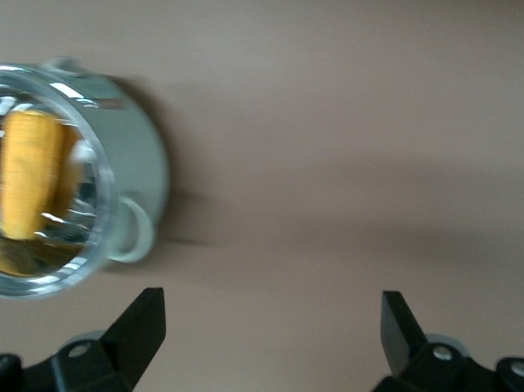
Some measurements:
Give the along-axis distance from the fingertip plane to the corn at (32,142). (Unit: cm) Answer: Around 23.6 cm to go.
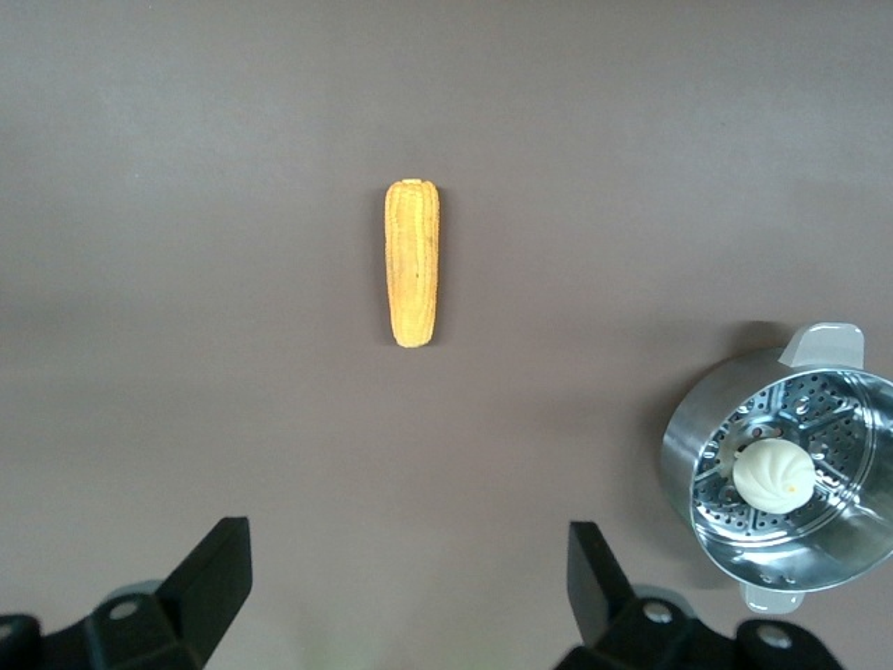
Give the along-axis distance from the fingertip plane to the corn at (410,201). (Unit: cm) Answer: Around 33.5 cm to go.
